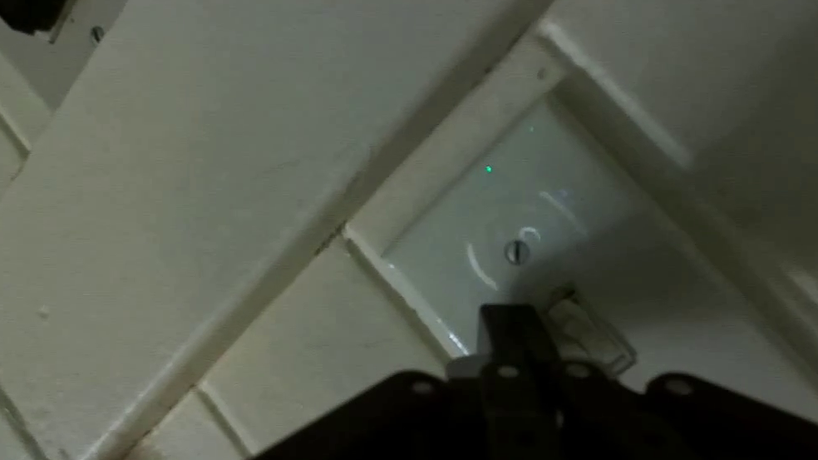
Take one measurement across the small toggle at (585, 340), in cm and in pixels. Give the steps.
Physical span ≈ 2.5 cm
Edge pixels: (550, 305), (620, 375)
Apparent span = √((620 − 550)² + (375 − 305)²) = 99 px
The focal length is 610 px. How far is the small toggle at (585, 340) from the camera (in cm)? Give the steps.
Distance from the camera = focal length × physical span / apparent span = 610 × 2.5 / 99 = 15.4 cm
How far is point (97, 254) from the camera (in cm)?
21.2
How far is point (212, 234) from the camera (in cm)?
19.3
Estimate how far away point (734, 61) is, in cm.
14.9
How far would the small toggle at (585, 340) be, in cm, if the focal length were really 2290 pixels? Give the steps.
Distance from the camera = focal length × physical span / apparent span = 2290 × 2.5 / 99 = 57.8 cm
